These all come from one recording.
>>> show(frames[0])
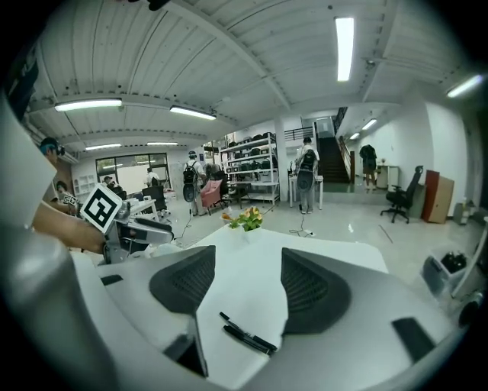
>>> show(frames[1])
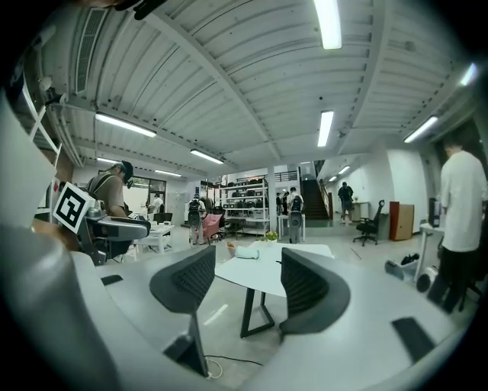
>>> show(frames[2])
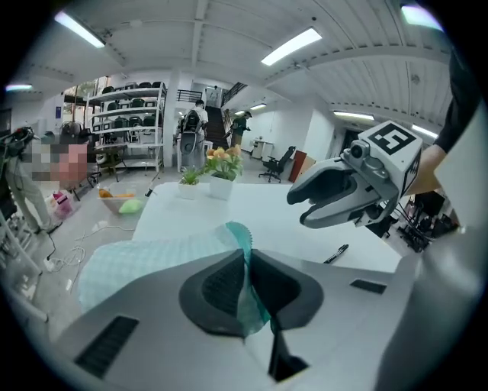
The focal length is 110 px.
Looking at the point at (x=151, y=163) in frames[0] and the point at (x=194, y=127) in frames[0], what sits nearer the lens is the point at (x=194, y=127) in frames[0].
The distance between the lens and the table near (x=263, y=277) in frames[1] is 0.54 m.
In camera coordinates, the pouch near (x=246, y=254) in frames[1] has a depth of 0.80 m.
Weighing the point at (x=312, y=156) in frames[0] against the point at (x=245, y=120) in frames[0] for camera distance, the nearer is the point at (x=312, y=156) in frames[0].
